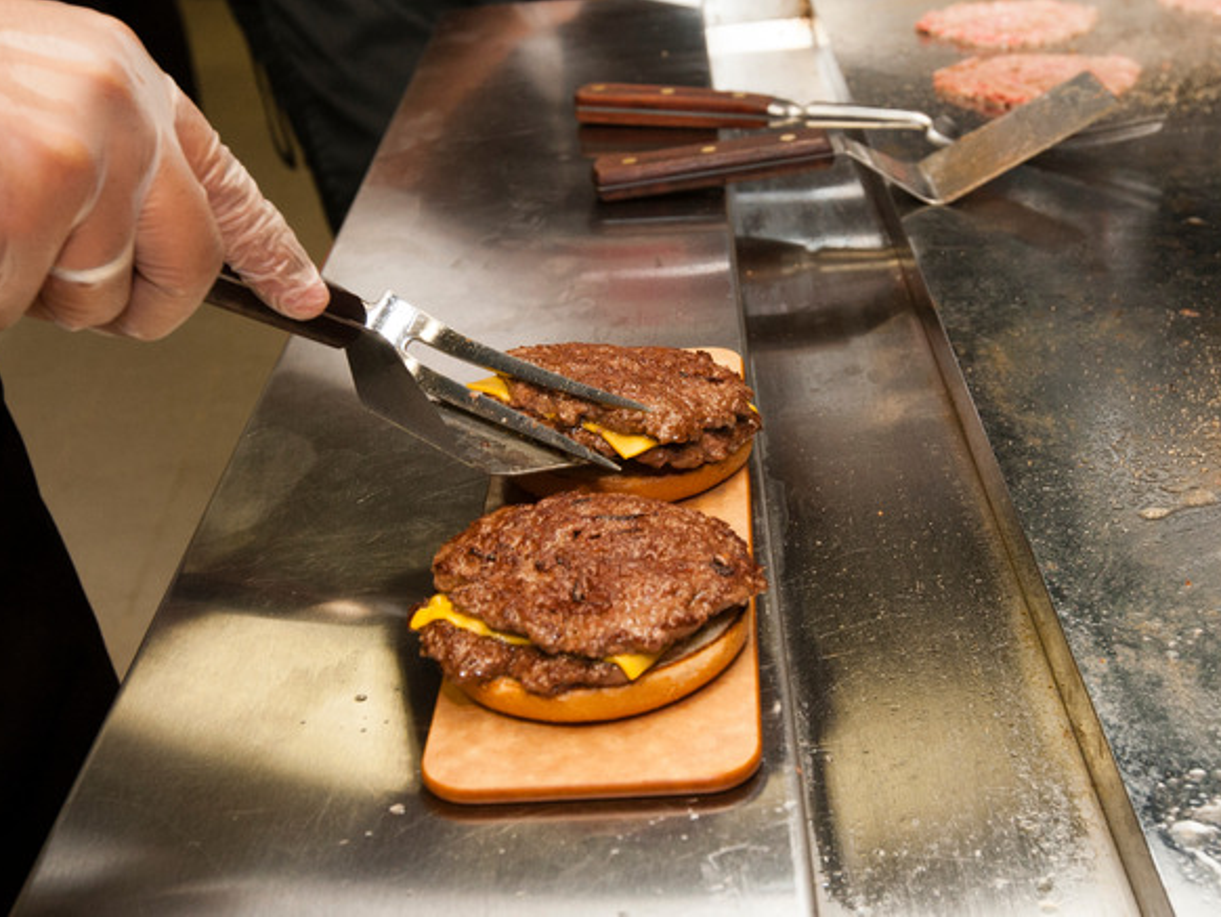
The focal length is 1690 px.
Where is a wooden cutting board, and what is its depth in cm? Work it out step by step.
Location: (619, 745)
Opposite edges: (452, 800), (754, 645)
Apparent size = √((754 − 452)² + (800 − 645)²) = 339 px
Actual size ≈ 10.9 cm
Depth = focal length × actual size ÷ apparent size = 1690 × 10.9 ÷ 339 = 54.3 cm
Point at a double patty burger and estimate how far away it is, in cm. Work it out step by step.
Location: (590, 607)
Opposite edges: (410, 624), (762, 586)
Apparent size = √((762 − 410)² + (624 − 586)²) = 354 px
Actual size ≈ 11.8 cm
Depth = focal length × actual size ÷ apparent size = 1690 × 11.8 ÷ 354 = 56.3 cm
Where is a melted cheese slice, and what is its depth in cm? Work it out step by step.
Location: (483, 628)
Opposite edges: (416, 609), (649, 668)
Apparent size = √((649 − 416)² + (668 − 609)²) = 240 px
Actual size ≈ 8.2 cm
Depth = focal length × actual size ÷ apparent size = 1690 × 8.2 ÷ 240 = 57.7 cm
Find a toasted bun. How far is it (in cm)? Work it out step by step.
Location: (619, 695)
Opposite edges: (477, 701), (743, 647)
Apparent size = √((743 − 477)² + (701 − 647)²) = 271 px
Actual size ≈ 8.9 cm
Depth = focal length × actual size ÷ apparent size = 1690 × 8.9 ÷ 271 = 55.5 cm
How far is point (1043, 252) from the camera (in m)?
0.84
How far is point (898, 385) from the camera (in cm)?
78.6
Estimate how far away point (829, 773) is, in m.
0.58
